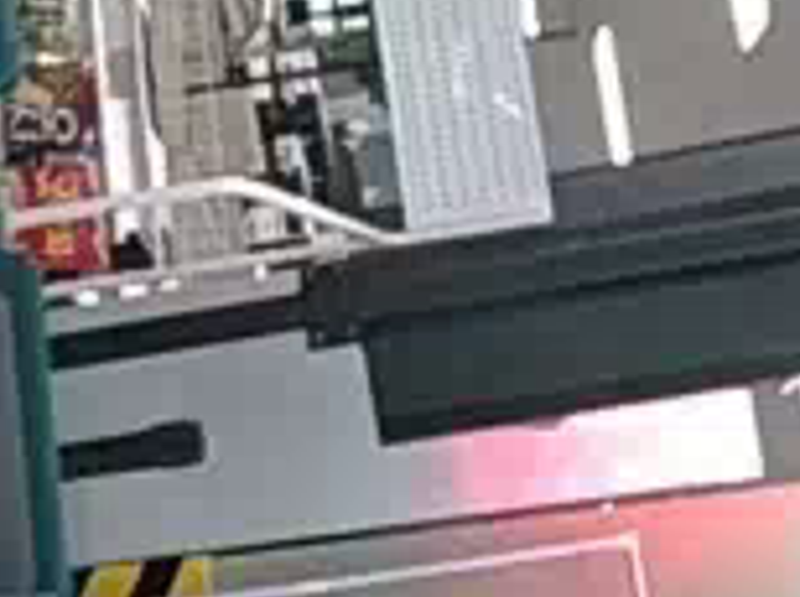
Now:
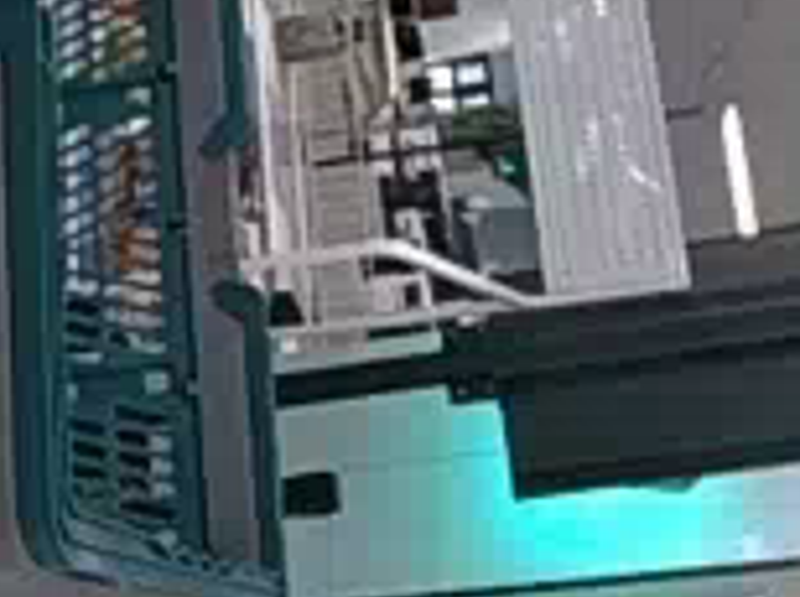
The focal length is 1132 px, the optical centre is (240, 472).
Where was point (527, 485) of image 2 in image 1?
[390, 430]
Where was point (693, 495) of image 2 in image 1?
[564, 431]
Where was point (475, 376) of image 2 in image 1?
[333, 319]
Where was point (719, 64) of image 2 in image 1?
out of view
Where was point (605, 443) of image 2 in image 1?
[469, 387]
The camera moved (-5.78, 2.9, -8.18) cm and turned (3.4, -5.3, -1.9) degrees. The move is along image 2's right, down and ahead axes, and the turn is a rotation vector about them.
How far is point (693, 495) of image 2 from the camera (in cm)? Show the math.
Match in image 1: (564, 431)
Lens distortion: small
Without the rotation = (564, 431) rotated by (-3.4, 5.3, 1.9) degrees = (681, 511)
Disparity in y = 511 - 495 = 16 px
Pixels from centre = 511 - 472 = 39 px
Depth = (focal length · move down - pixels from centre · move ahead) / disparity = (1132 · 2.9 - 39 · (-8.18)) / 16 = (3282.8 - (-319.02)) / 16 = 3601.82 / 16 = 225.1 cm
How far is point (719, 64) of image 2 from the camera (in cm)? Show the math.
Match in image 1: out of view, so can't triangulate
Depth ≈ 646.1 cm
